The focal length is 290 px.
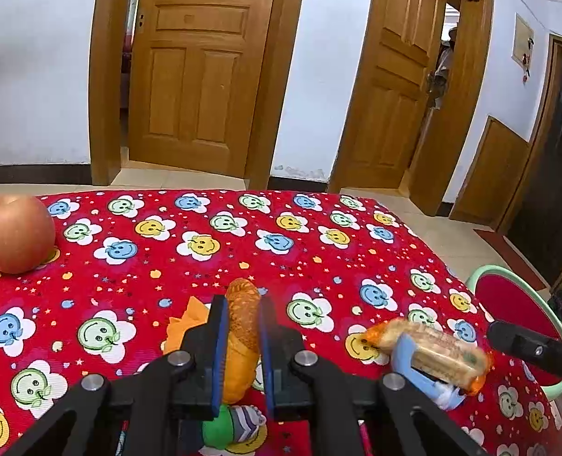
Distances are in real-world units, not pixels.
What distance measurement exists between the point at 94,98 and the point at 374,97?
1650mm

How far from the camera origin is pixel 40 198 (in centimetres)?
23.6

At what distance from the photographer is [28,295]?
0.142 m

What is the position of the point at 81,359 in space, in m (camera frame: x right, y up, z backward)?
(-0.116, -0.079, -0.124)

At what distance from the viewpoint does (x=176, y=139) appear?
1.585m

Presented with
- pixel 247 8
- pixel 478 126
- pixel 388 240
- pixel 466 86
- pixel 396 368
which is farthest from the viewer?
pixel 478 126

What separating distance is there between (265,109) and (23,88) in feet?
4.399

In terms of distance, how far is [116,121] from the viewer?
133.7cm

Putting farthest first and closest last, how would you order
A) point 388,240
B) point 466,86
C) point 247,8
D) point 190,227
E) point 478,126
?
1. point 478,126
2. point 466,86
3. point 247,8
4. point 388,240
5. point 190,227

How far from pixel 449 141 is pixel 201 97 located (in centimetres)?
170.6

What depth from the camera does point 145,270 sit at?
0.664 ft

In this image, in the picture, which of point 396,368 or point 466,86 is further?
point 466,86

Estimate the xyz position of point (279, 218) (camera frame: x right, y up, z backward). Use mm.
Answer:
(-2, 10, -313)

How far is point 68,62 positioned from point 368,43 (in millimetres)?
1524

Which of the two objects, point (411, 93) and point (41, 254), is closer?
point (41, 254)

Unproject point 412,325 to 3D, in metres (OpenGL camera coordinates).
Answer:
(0.095, -0.067, -0.178)

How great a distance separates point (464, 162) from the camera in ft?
5.792

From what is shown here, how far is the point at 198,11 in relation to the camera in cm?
118.5

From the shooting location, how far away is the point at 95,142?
3.955ft

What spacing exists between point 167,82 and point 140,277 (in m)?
1.598

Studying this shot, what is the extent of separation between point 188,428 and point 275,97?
1406mm

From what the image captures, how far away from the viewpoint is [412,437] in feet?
0.153

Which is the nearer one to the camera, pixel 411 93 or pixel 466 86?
pixel 466 86
